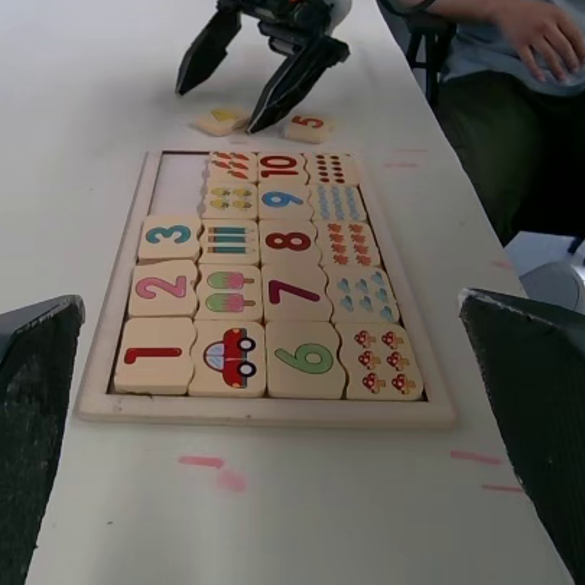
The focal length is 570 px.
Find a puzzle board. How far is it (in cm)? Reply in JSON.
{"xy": [259, 309], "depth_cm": 23.4}
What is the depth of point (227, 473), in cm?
17.9
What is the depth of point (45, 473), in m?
0.082
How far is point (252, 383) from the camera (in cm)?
20.3
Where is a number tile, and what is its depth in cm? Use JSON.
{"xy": [304, 369], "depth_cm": 20.9}
